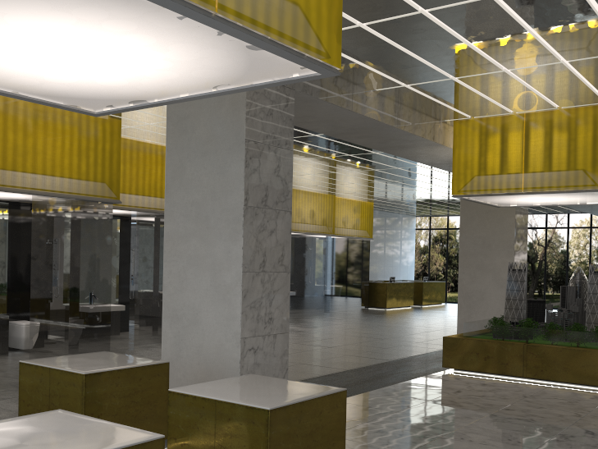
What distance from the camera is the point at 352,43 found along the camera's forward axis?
36.9 ft

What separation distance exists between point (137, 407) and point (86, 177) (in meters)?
8.46

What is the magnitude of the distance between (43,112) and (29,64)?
9.76m

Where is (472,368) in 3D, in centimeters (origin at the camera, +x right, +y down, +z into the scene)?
(395, 336, 1709)

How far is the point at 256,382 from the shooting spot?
7933mm

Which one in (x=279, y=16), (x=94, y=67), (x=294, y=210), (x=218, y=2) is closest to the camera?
(x=218, y=2)

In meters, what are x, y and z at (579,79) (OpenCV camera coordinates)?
(4.87, -2.54, 13.71)

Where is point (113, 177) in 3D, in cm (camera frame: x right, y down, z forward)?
(-447, -115, 1657)

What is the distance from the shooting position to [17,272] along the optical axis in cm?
1751

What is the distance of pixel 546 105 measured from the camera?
51.9ft

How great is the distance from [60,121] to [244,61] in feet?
34.9

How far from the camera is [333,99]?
1299cm

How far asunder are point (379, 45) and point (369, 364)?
9120mm

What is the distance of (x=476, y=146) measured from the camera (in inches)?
671

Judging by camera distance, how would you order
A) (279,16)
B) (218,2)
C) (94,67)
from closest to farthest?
(218,2) → (279,16) → (94,67)

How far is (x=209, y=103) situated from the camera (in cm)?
1106

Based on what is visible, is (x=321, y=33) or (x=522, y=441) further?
(x=522, y=441)

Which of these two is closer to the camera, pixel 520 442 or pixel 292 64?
pixel 292 64

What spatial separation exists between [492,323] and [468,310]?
434cm

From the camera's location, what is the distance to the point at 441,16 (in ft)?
33.3

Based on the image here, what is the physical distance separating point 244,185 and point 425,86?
505cm

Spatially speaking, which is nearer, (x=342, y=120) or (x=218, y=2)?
(x=218, y=2)

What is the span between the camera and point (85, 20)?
469 cm
